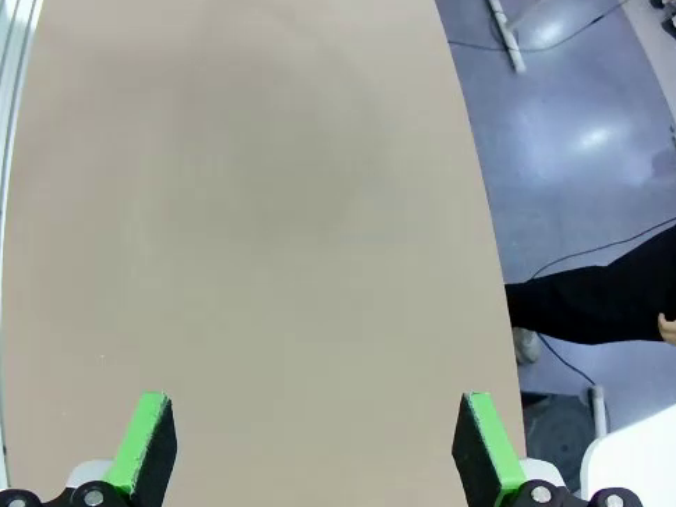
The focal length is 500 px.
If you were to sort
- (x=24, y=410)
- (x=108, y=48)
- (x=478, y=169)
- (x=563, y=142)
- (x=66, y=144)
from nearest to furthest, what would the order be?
1. (x=24, y=410)
2. (x=66, y=144)
3. (x=108, y=48)
4. (x=478, y=169)
5. (x=563, y=142)

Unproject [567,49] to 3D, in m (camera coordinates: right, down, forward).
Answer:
(1.304, -1.149, 2.489)

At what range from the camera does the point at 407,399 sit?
555mm

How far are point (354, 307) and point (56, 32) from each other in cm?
49.4

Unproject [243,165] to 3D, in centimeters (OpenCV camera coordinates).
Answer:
(-10.6, -10.0, 55.8)

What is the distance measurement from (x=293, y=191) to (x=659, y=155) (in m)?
2.891

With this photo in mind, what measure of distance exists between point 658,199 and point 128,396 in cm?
286.2

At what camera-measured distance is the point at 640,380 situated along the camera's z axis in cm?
199.2

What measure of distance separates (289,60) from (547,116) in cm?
195.0

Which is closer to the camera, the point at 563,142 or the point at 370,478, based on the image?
the point at 370,478

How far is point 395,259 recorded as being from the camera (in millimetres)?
599

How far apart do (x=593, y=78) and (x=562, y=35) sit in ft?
0.979

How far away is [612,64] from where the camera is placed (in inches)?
104.72

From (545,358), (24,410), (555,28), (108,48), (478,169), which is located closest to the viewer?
(24,410)

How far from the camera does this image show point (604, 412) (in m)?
1.804

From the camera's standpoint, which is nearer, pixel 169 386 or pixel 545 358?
pixel 169 386

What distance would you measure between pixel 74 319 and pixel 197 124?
0.841ft

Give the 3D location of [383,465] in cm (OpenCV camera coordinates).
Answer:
(5.3, 23.2, 52.2)

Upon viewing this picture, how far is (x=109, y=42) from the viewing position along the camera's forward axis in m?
0.536

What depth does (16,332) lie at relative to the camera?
41.5 cm

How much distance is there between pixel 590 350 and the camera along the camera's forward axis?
1909mm

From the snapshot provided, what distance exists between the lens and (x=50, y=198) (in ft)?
1.520

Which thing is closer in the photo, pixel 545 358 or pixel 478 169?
pixel 478 169
